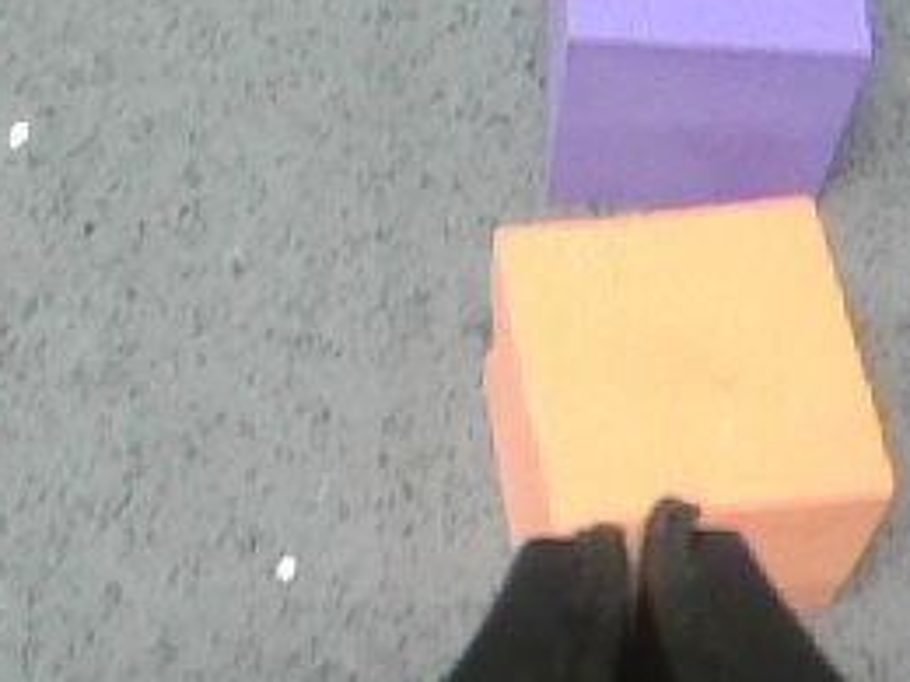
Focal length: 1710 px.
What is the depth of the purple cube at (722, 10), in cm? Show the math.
True span ≈ 6.3 cm
Opposite edges: (551, 10), (866, 10)
Apparent span = 866 − 551 = 315 px
Depth = focal length × true span ÷ apparent span = 1710 × 6.3 ÷ 315 = 34.2 cm
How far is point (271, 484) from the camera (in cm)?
34.0
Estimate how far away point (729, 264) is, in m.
0.306
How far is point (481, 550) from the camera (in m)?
0.338
